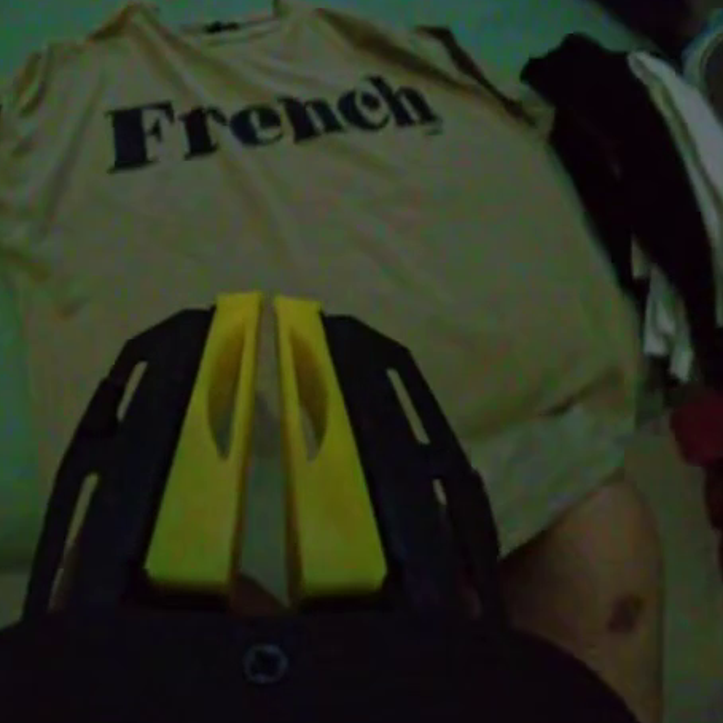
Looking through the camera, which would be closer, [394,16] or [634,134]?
[634,134]

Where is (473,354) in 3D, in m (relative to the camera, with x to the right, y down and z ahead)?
(0.125, -0.007, 0.496)

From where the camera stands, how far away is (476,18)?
31.97 inches

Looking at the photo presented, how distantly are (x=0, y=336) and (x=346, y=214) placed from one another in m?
0.415

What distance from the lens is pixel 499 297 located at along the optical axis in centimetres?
52.8

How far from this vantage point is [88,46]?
48.8 cm

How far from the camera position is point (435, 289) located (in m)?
0.510

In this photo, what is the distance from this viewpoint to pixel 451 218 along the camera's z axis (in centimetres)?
55.1

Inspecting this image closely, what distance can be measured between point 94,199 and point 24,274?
121 millimetres

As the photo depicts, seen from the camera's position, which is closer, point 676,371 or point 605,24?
point 676,371

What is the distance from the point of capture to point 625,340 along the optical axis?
56.1cm

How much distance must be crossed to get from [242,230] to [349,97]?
11.18 inches

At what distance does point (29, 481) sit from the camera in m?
0.347

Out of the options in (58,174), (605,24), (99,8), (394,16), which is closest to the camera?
(58,174)

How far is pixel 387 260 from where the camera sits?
50.8 cm

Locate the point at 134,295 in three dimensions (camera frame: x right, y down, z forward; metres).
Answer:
(-0.232, -0.067, 0.416)

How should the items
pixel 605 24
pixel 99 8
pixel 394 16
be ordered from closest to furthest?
pixel 99 8 < pixel 394 16 < pixel 605 24

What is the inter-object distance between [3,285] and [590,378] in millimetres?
691

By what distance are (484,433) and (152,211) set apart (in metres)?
0.446

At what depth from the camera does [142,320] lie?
412 mm

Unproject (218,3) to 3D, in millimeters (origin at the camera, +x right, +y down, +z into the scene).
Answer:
(-230, -645, 618)

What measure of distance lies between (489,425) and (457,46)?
0.607m

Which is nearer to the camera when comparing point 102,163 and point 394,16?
point 102,163
